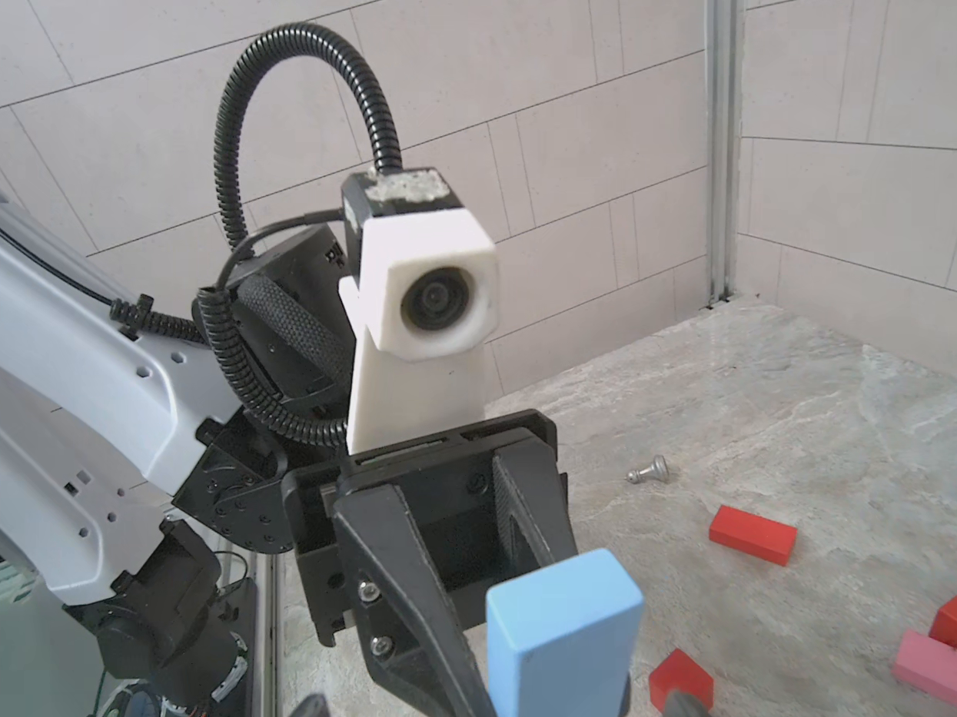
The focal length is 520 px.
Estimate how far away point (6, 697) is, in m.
0.512
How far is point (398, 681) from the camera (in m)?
0.159
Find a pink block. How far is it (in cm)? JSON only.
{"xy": [955, 676], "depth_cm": 31.7}
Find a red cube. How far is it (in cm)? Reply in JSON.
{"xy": [679, 673], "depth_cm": 34.3}
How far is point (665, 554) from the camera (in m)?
0.456
